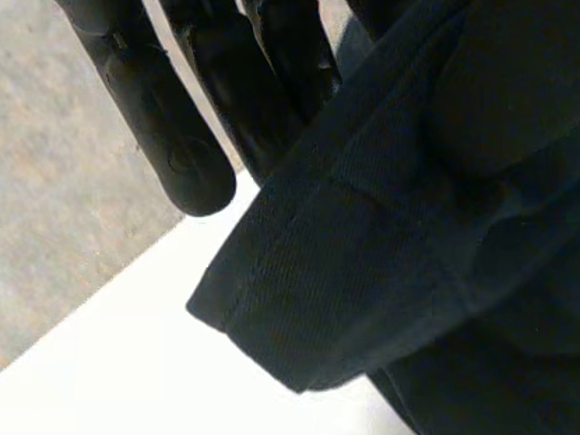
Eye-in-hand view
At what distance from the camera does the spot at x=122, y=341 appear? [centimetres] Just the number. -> 50.8
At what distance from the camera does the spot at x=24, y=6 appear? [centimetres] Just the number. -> 58.4
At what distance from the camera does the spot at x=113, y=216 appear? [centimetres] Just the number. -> 65.9
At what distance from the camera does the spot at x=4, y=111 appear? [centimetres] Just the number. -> 60.2
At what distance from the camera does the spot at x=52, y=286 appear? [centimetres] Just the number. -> 65.7
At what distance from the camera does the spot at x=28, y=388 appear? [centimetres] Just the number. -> 56.5
